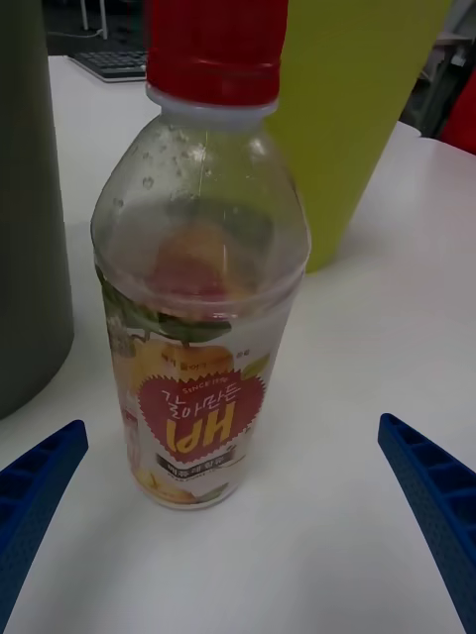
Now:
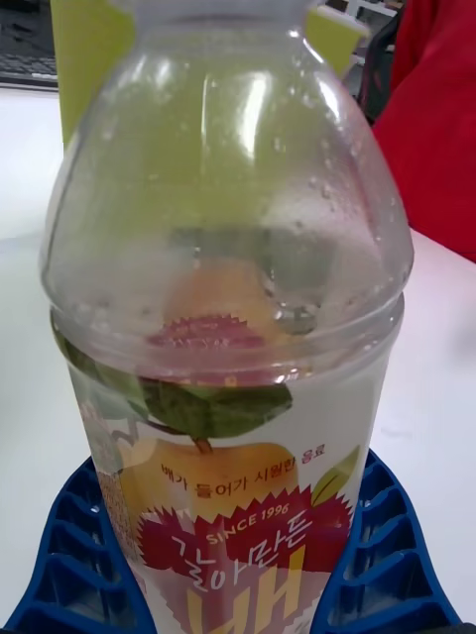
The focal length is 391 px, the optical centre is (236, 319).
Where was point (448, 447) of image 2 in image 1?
out of view
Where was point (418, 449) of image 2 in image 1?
out of view
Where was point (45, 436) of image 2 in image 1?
hidden
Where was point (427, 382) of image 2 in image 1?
out of view
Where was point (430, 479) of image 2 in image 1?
out of view
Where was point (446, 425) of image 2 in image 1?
out of view
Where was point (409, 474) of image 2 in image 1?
out of view
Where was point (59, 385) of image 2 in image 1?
hidden
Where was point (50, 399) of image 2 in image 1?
hidden
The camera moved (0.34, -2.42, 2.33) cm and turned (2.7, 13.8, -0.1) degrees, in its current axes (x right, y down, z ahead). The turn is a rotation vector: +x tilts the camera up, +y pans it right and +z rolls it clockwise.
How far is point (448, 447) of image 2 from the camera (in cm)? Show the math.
In image 1: out of view, so can't triangulate
Depth by eye ≈ 30.3 cm
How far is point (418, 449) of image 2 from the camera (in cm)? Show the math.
In image 1: out of view, so can't triangulate
Depth by eye ≈ 29.4 cm
